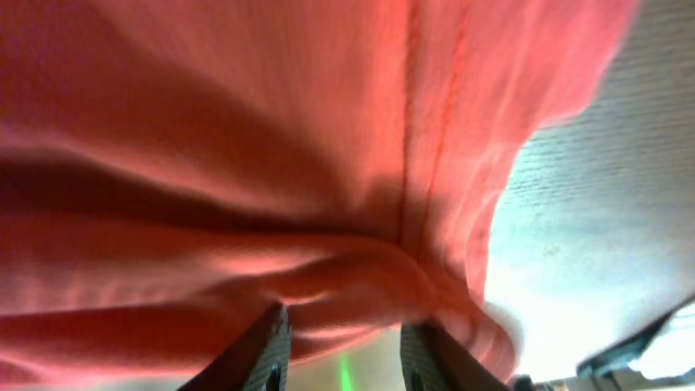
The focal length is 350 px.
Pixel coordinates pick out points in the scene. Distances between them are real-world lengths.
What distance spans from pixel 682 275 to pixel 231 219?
0.232 metres

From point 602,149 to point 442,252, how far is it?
0.170 feet

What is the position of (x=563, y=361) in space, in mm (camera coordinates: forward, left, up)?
(333, -209, -159)

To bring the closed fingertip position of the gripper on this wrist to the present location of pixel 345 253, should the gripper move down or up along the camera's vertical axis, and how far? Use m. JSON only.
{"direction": "up", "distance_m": 0.018}

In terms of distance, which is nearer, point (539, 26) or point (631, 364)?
point (539, 26)

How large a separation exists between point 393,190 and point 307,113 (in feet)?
0.103

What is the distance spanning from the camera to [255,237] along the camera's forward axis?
0.305 ft

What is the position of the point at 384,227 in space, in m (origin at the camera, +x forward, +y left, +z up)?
(0.098, -0.011, -0.009)

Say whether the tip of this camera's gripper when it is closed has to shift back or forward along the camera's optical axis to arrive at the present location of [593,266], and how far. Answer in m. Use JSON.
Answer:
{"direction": "forward", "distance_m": 0.064}

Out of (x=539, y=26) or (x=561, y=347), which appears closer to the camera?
(x=539, y=26)

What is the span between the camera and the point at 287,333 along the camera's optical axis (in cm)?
9.7

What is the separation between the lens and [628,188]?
11.1 cm

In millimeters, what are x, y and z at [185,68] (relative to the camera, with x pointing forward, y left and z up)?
(58, 26, 21)

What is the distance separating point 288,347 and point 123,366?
0.061 m

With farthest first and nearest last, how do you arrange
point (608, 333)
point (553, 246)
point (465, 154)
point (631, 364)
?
point (631, 364) → point (608, 333) → point (553, 246) → point (465, 154)

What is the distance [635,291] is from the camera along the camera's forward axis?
0.198 m

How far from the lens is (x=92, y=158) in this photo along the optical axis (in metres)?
0.068

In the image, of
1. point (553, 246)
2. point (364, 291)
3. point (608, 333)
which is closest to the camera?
point (364, 291)

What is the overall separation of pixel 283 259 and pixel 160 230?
0.032 meters

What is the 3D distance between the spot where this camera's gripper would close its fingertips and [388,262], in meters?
0.022

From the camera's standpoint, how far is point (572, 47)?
2.55 inches

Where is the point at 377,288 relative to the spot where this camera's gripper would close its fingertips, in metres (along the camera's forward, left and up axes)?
(0.009, -0.010, 0.007)

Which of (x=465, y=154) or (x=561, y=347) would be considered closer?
(x=465, y=154)

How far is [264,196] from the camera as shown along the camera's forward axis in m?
0.084

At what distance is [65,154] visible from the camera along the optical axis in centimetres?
6.7

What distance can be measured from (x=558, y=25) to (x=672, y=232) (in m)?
0.135

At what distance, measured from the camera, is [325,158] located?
0.077m
